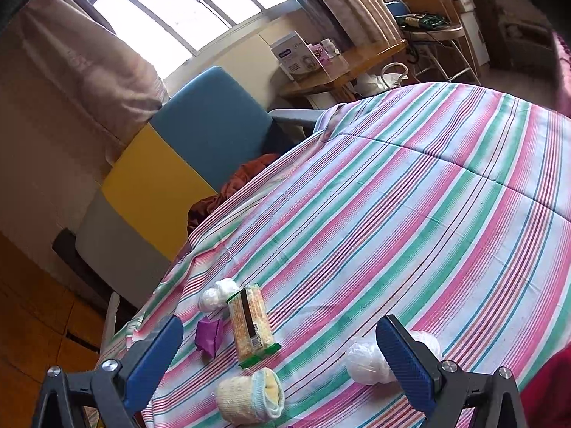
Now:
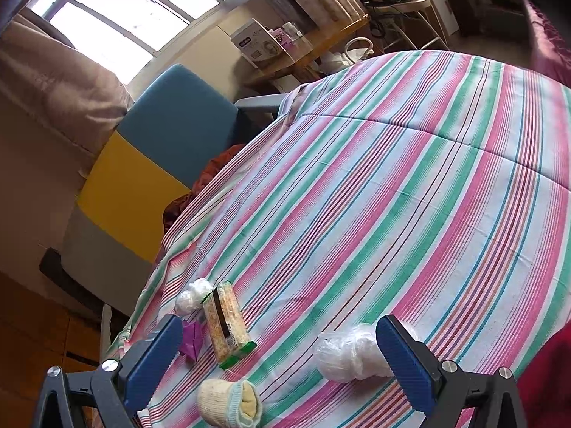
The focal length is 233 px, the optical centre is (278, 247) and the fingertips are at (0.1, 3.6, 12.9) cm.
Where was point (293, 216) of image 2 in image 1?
[327, 229]
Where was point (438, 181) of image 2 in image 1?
[465, 211]
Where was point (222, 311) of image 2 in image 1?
[250, 312]
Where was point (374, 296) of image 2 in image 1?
[400, 309]
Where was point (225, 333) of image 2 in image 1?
[250, 333]
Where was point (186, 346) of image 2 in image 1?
[206, 342]
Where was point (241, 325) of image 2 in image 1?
[267, 327]
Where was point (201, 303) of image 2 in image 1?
[227, 301]
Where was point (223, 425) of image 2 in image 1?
[247, 413]
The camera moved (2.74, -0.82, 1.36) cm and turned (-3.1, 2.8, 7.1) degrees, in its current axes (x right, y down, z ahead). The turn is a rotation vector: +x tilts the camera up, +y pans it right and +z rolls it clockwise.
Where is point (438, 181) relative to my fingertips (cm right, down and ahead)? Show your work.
Match in image 1: (465, 211)
Lens distortion: too large to triangulate
Estimated depth: about 18.2 cm
Right of the camera: about 15.7 cm
Down from the camera: about -6.5 cm
From the fingertips = (right, down, depth) - fingertips = (15.7, -6.5, 18.2) - (0.1, 3.6, 12.9) = (15.6, -10.1, 5.3) cm
Would closing now pinch that exact spot? no
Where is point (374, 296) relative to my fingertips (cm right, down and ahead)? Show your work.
Match in image 1: (400, 309)
Lens distortion: too large to triangulate
Estimated depth: about 18.3 cm
Right of the camera: about 8.1 cm
Down from the camera: about 4.1 cm
From the fingertips = (right, down, depth) - fingertips = (8.1, 4.1, 18.3) - (0.1, 3.6, 12.9) = (8.0, 0.5, 5.4) cm
Would closing now pinch that exact spot? no
